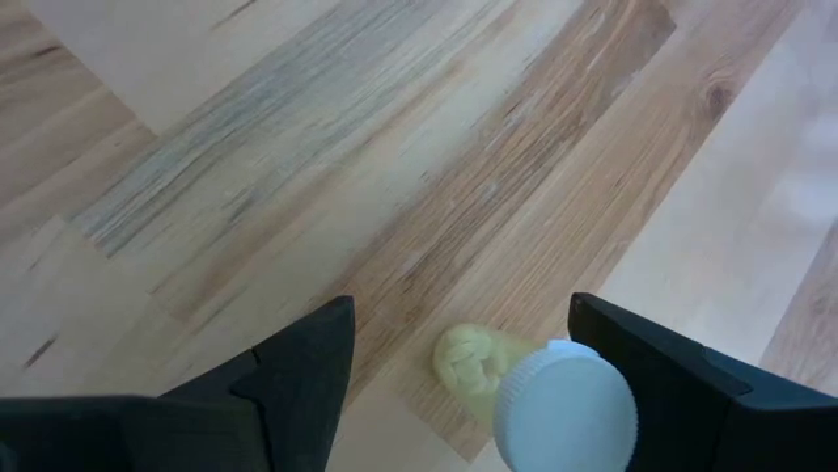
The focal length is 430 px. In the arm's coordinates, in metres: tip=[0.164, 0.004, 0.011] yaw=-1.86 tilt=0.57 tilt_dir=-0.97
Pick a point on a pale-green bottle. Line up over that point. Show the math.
Pale-green bottle: at (557, 401)
Spot straight below the gripper: (426, 308)
Offset right in the image ≈ -0.008 m (measured parallel to the ground, though from here the point appears right of the landing spot)
Offset up in the image ≈ -0.010 m
Image right, in the arm's axes = (cos(yaw), sin(yaw)) = (cos(-1.86), sin(-1.86)) = (-0.285, -0.958)
Image up, in the arm's axes = (-sin(yaw), cos(yaw)) = (0.958, -0.285)
Move = offset right · image right + offset up · image up = -0.008 · (-0.285, -0.958) + (-0.010) · (0.958, -0.285) = (-0.007, 0.011) m
New position = tip + move = (0.164, 0.004) + (-0.007, 0.011) = (0.157, 0.015) m
Distance to move = √((-0.007)² + 0.011²) = 0.013 m
Lined up before moving (within 0.02 m)? 0.013 < 0.02, so yes
